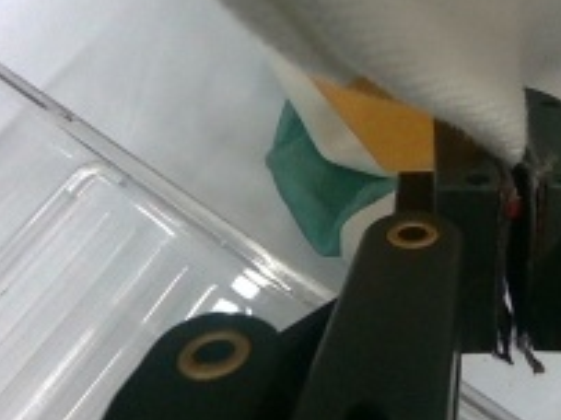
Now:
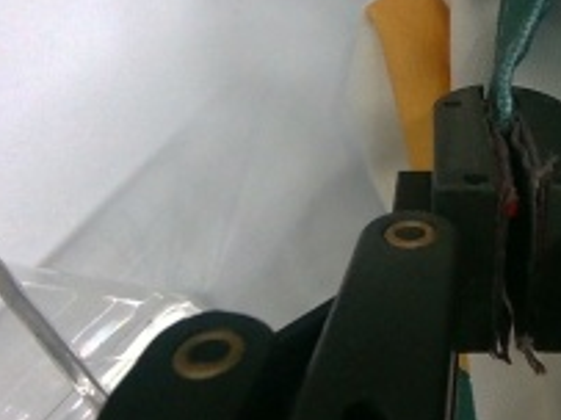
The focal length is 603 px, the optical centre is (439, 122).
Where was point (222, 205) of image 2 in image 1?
[130, 100]
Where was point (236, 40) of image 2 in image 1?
out of view
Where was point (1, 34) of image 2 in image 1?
out of view
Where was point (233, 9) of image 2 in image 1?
out of view
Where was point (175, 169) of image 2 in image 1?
[86, 79]
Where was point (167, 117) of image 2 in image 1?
[76, 41]
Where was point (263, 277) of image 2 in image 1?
[171, 148]
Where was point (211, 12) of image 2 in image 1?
out of view
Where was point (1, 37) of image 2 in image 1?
out of view
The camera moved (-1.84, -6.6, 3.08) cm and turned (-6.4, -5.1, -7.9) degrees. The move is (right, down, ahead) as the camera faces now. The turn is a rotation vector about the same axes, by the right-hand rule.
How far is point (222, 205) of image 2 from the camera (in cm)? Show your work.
Match in image 1: (130, 100)
Lens distortion: small
Corrected for the turn = (130, 100) rotated by (6.4, 5.1, 7.9) degrees = (201, -3)
Parallax in y = -3 - 205 = -208 px
Pixels from centre = -3 - 122 = -125 px
Depth = (focal length × move down - pixels from centre × move ahead) / parallax = (603 × (-6.6) - (-125) × 3.08) / (-208) = (-3979.8 - (-385)) / (-208) = -3594.8 / (-208) = 17.3 cm
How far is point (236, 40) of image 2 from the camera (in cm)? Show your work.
Match in image 1: out of view, so can't triangulate
Depth ≈ 18.9 cm
